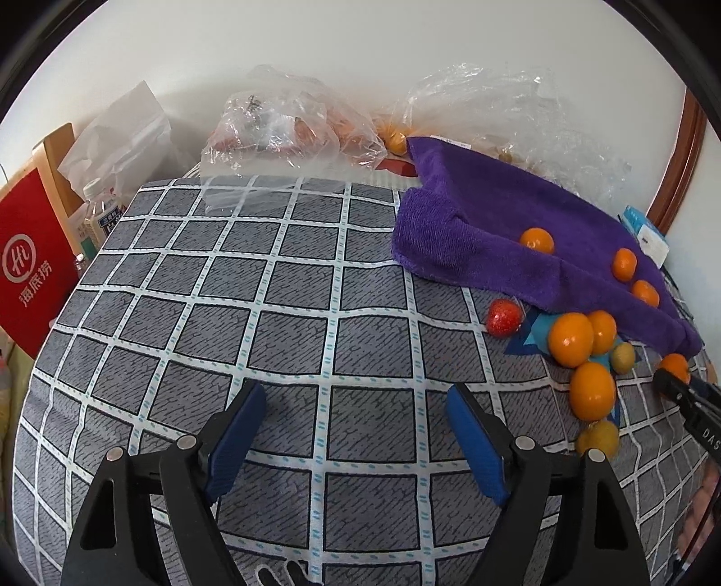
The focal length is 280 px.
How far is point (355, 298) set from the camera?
0.506 feet

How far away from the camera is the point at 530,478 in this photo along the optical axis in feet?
0.172

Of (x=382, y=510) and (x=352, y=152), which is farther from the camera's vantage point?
(x=352, y=152)

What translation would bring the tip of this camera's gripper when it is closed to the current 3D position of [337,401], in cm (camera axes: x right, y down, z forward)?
(-0.8, 0.5, -1.4)

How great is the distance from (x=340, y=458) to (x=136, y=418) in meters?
0.097

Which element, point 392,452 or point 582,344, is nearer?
point 392,452

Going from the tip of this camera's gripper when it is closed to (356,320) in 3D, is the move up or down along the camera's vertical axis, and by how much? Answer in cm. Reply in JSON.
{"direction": "up", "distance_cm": 3.0}

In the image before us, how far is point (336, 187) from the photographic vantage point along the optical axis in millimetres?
223

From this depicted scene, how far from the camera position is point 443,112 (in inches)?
12.06

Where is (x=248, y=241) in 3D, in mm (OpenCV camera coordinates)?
(-75, -49, 178)

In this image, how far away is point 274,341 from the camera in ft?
0.438

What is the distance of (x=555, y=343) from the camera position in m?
0.136

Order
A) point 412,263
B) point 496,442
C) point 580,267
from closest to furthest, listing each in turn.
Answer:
point 496,442
point 412,263
point 580,267

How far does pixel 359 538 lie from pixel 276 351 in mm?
93

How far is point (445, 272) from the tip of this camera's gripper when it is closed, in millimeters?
90

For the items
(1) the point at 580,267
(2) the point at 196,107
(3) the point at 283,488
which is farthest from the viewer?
(2) the point at 196,107

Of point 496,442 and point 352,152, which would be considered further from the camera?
point 352,152

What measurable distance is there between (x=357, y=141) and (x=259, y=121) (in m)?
0.110

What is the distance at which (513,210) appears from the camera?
254mm

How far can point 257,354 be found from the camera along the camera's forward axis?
0.128 meters

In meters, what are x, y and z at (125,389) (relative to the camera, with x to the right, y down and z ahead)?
(-0.116, 0.039, 0.098)

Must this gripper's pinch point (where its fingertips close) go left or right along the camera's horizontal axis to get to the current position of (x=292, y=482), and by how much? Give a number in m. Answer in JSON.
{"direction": "left", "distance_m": 0.025}

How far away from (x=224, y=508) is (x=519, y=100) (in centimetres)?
54.5

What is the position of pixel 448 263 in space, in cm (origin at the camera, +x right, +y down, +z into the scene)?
(5.7, -2.9, 16.4)

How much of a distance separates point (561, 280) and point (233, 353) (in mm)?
201

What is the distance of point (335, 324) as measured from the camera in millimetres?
143

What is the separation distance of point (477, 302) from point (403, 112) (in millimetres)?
302
